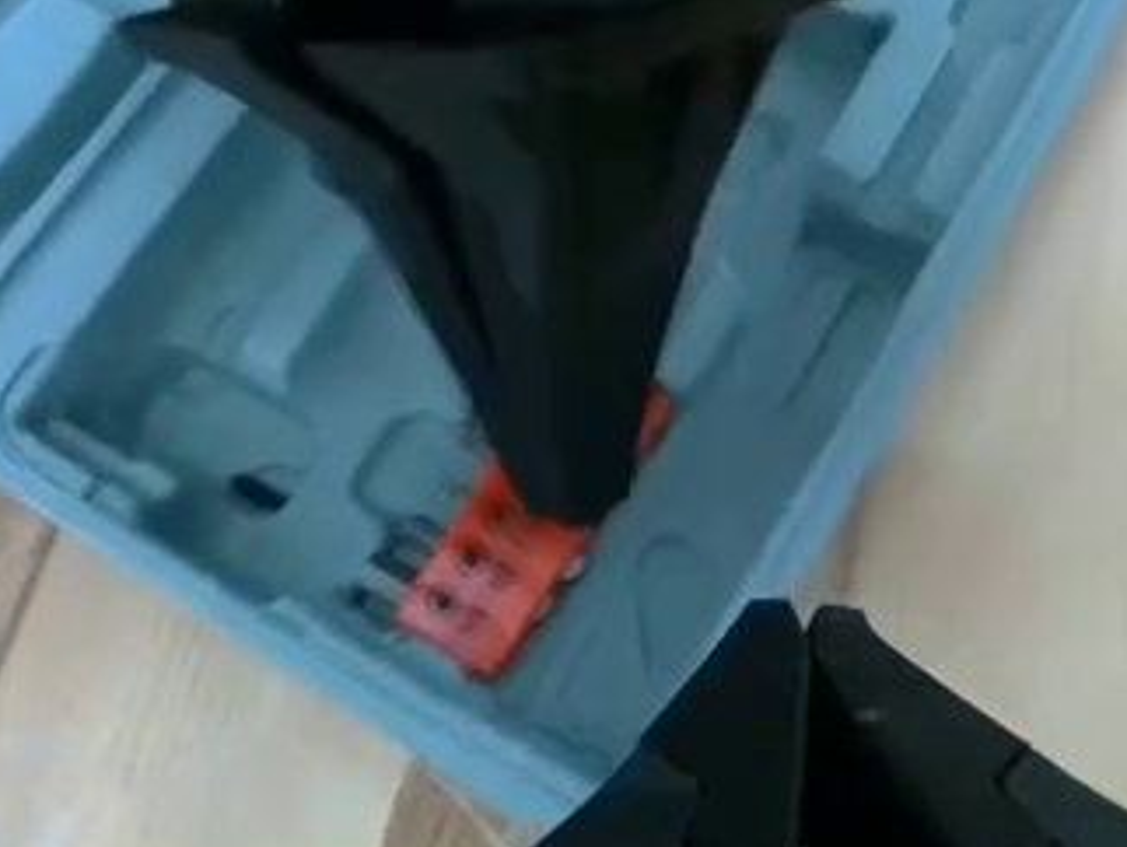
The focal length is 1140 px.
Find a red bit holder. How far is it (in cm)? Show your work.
Position in the image: (498, 565)
Edge pixels: (442, 652), (532, 515)
Apparent size = √((532 - 442)² + (652 - 515)²) = 164 px
Physical size ≈ 2.5 cm
Depth = focal length × physical size / apparent size = 1140 × 2.5 / 164 = 17.4 cm
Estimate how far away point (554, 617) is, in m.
0.178
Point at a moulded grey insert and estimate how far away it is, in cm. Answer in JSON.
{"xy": [225, 425], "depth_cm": 19.0}
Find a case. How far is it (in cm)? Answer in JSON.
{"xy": [15, 208], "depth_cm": 20.4}
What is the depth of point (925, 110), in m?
0.188
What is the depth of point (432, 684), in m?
0.174
